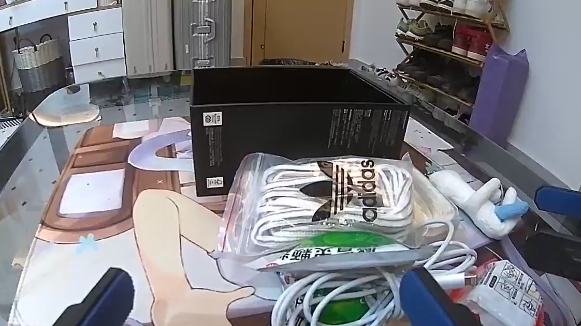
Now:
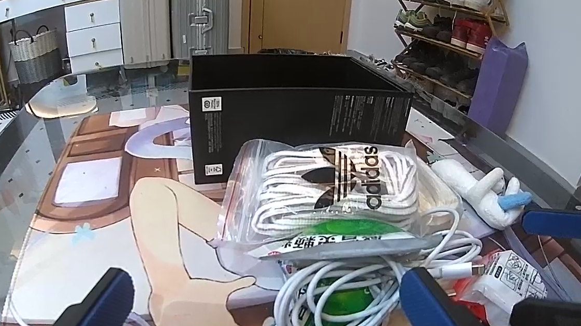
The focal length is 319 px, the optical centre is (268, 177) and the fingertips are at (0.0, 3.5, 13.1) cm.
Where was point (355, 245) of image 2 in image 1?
[350, 256]
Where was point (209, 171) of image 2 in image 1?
[211, 183]
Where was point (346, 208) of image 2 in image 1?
[342, 221]
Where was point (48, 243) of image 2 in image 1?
[53, 253]
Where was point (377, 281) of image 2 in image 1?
[373, 292]
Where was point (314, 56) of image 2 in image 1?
[314, 68]
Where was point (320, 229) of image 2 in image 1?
[317, 241]
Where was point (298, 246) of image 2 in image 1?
[295, 258]
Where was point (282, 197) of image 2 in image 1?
[281, 210]
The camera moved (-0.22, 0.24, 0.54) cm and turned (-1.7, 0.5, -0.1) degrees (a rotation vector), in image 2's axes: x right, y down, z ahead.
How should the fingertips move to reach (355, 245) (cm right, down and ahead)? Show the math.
Match in image 1: (350, 256)
Lens distortion: small
Corrected for the turn = (350, 256) rotated by (1.7, -0.5, 0.1) degrees = (346, 246)
Parallax in x = 346 − 355 = -9 px, too small to triangulate
Estimated depth ≈ 13.2 cm
Right of the camera ≈ 3.8 cm
Down from the camera ≈ 2.9 cm
From the fingertips = (right, down, depth) − fingertips = (3.8, 2.9, 13.2) − (0.0, 3.5, 13.1) = (3.8, -0.6, 0.1) cm
Would closing now pinch that exact spot? maybe
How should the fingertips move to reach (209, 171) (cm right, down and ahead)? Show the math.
Match in image 1: (211, 183)
Lens distortion: small
Corrected for the turn = (211, 183) rotated by (1.7, -0.5, 0.1) degrees = (208, 173)
Parallax in y = 173 − 171 = 2 px, too small to triangulate
Estimated depth ≈ 22.9 cm
Right of the camera = (x − centre x) × depth ÷ focal length = (209 − 268) × 22.9 ÷ 319 = -4.2 cm
Down from the camera = (y − centre y) × depth ÷ focal length = (171 − 177) × 22.9 ÷ 319 = -0.4 cm
From the fingertips = (right, down, depth) − fingertips = (-4.2, -0.4, 22.9) − (0.0, 3.5, 13.1) = (-4.2, -3.9, 9.8) cm
Would closing now pinch that exact spot? no
